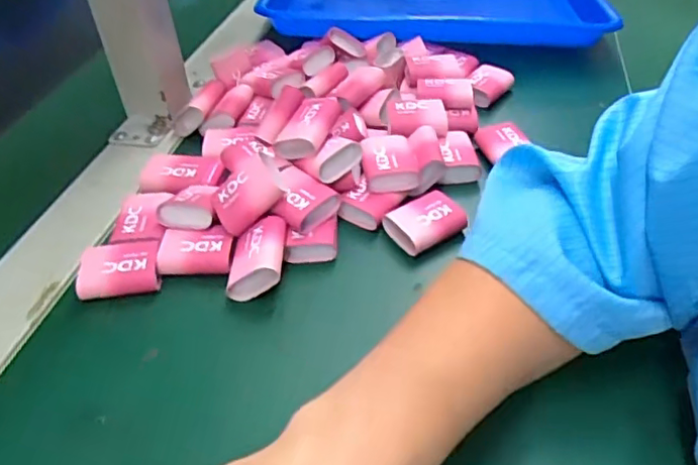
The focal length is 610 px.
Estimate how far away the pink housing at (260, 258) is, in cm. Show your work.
Opposite edges: (265, 217), (250, 300)
Actual span ≈ 4.8 cm
Apparent span = √((265 − 250)² + (300 − 217)²) = 84 px
Distance = focal length × actual span ÷ apparent span = 610 × 4.8 ÷ 84 = 34.9 cm
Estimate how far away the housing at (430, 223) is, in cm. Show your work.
Opposite edges: (392, 240), (458, 204)
Actual span ≈ 4.7 cm
Apparent span = √((458 − 392)² + (240 − 204)²) = 75 px
Distance = focal length × actual span ÷ apparent span = 610 × 4.7 ÷ 75 = 38.2 cm
